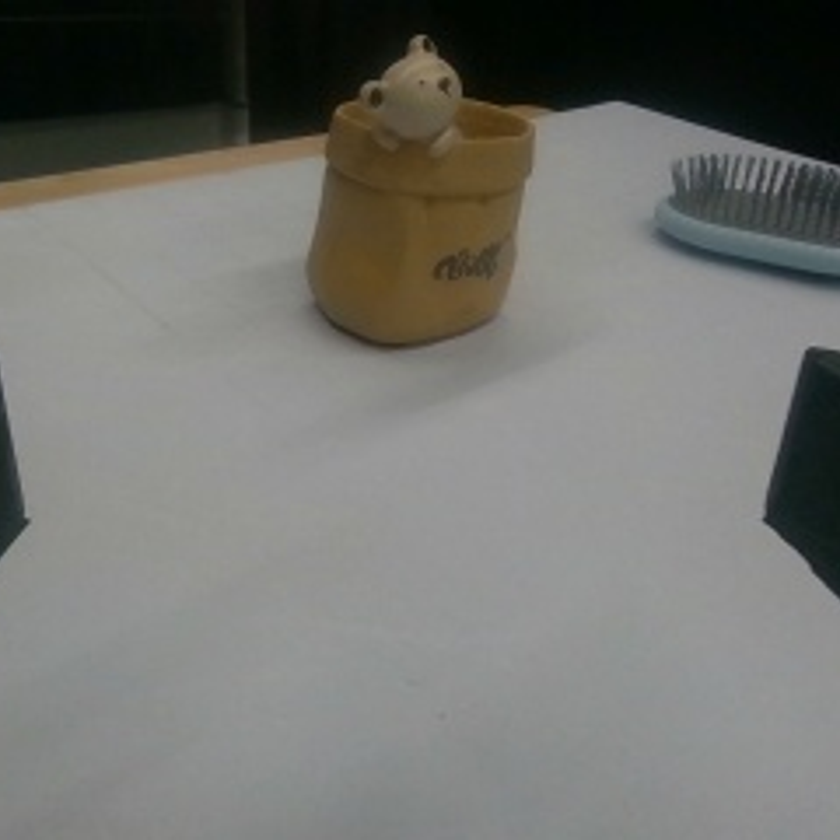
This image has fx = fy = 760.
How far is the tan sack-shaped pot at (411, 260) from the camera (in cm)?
29.3
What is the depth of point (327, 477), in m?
0.229
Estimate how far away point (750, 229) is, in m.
0.384
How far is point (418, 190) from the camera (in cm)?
26.2
